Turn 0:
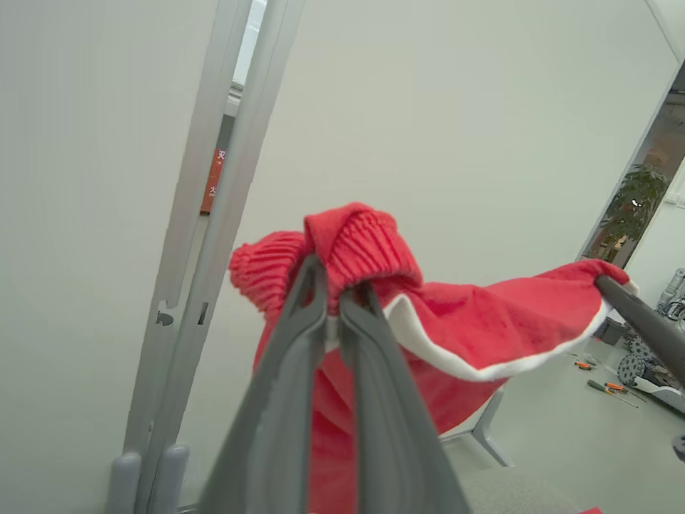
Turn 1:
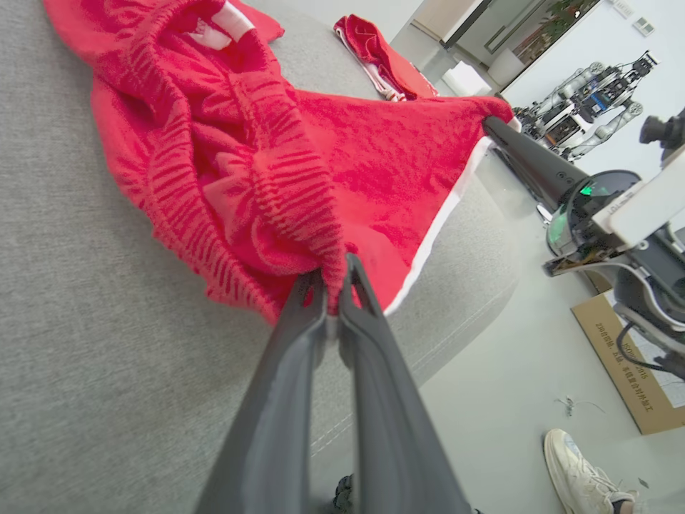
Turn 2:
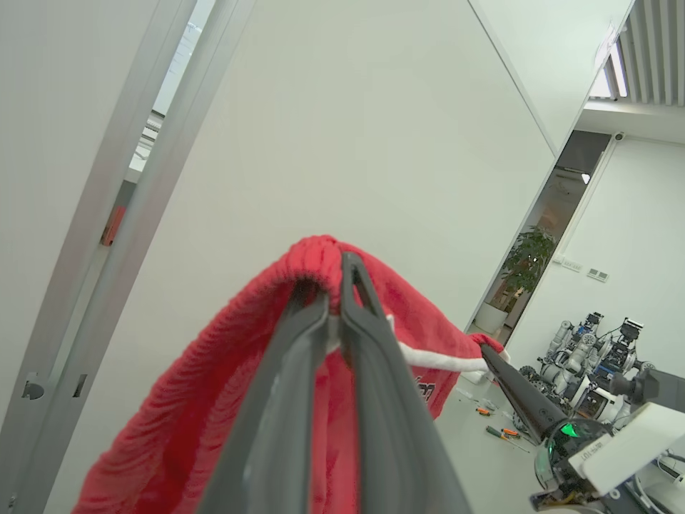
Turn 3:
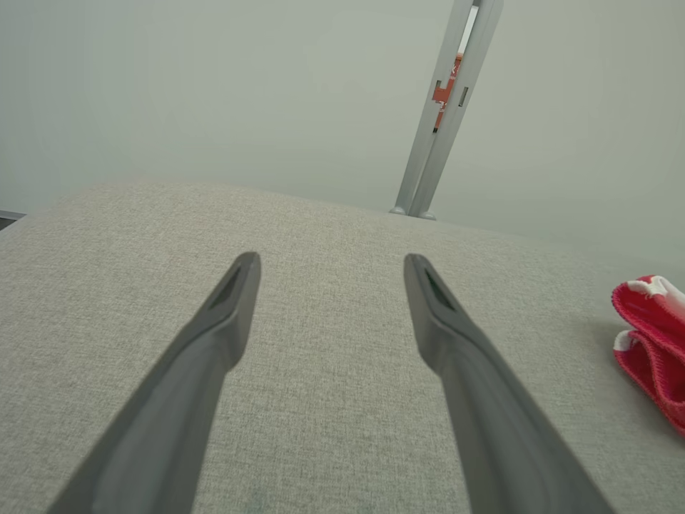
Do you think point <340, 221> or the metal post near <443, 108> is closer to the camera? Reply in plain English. Point <340, 221> and the metal post near <443, 108> differ in depth, and the closer of them is point <340, 221>.
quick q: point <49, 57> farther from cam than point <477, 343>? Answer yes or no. Yes
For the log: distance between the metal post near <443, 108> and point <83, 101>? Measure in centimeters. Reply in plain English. The metal post near <443, 108> and point <83, 101> sit about 70.1 cm from each other.
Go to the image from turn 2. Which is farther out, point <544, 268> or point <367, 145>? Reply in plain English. Of point <544, 268> and point <367, 145>, the one with the larger depth is point <544, 268>.
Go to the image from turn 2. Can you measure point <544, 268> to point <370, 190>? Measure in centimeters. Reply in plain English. The vector from point <544, 268> to point <370, 190> has a length of 465.4 cm.
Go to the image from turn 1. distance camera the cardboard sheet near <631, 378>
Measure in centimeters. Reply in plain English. The camera is separated from the cardboard sheet near <631, 378> by 127.0 cm.
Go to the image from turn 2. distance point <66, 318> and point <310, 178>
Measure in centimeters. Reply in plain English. The straight-line distance between point <66, 318> and point <310, 178> is 35.0 cm.
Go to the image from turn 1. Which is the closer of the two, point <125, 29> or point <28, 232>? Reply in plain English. Depth-wise, of point <125, 29> and point <28, 232>, the nearer is point <28, 232>.
